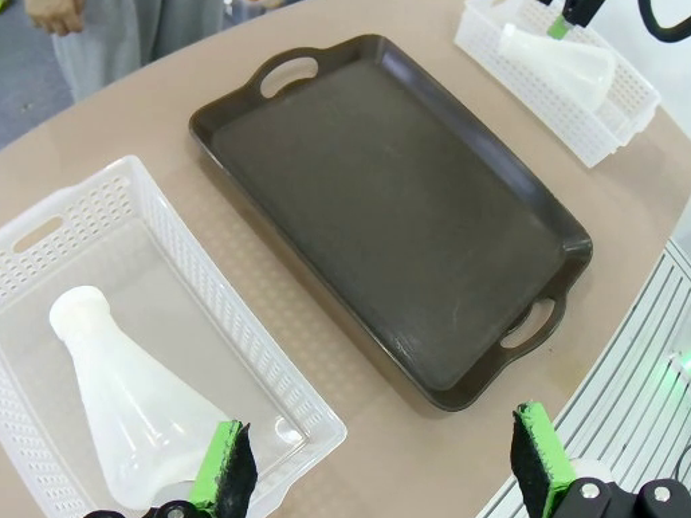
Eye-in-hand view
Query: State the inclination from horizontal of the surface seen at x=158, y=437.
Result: 39°
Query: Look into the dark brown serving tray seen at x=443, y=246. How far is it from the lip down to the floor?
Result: 0.024m
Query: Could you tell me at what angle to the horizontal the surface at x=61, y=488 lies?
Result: 88°
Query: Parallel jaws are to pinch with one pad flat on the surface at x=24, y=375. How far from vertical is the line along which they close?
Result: 3°
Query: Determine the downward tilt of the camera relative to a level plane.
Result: 63°
